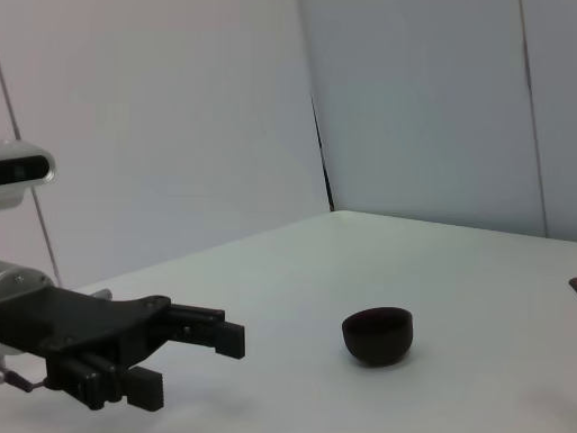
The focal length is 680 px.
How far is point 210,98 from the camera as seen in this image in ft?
3.022

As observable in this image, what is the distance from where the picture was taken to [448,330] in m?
0.518

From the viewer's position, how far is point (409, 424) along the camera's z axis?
395mm

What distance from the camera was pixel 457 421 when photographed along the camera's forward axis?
38.9 centimetres

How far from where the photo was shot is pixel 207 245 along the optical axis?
0.942 meters

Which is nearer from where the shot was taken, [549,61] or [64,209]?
[549,61]

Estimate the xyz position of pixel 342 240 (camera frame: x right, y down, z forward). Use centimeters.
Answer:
(6.8, 3.0, 85.2)

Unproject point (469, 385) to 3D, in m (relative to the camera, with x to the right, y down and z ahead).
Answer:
(0.115, 0.107, 0.427)

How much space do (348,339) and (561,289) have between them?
20.1cm

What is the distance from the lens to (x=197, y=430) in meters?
0.437

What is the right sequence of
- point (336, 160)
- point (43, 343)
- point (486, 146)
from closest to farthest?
point (43, 343)
point (486, 146)
point (336, 160)

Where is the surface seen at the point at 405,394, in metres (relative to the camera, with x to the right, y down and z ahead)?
(0.075, 0.114, 0.431)

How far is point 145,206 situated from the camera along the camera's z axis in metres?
0.895

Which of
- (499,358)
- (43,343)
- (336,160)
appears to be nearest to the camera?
(43,343)

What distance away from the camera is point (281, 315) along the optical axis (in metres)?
0.619

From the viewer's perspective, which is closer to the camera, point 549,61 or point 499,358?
point 499,358

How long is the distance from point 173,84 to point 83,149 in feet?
0.464

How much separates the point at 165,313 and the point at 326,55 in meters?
0.608

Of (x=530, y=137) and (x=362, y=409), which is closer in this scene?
(x=362, y=409)

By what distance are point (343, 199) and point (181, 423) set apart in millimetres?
611

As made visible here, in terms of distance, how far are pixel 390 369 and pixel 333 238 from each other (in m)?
0.405

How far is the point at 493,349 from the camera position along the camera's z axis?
472mm

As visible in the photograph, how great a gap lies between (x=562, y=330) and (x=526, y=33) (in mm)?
326
